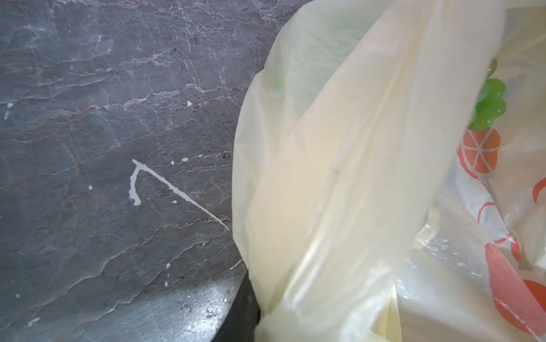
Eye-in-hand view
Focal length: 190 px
Is point <255, 40> or is point <185, 150> the farther one from the camera? Answer: point <255, 40>
Depth to point <55, 72>, please. Measure in centimeters. Just the number. Answer: 11.2
How much distance separates the camera from point <234, 189>? Measure in centimeters. Just the number. Answer: 13.1
distance from camera to point <147, 33>? Measure in centimeters. Just the number. Answer: 12.8
I'd like the distance from the camera to point <188, 118>. Measure in centimeters. Just the number. Answer: 12.9
